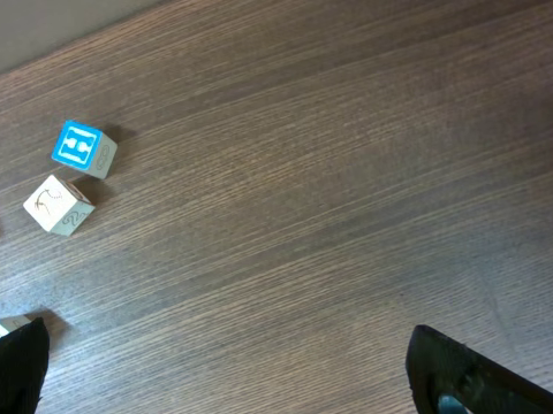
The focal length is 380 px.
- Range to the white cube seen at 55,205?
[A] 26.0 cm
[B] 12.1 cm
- A
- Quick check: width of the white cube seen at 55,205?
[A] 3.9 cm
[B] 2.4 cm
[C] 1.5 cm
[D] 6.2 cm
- A
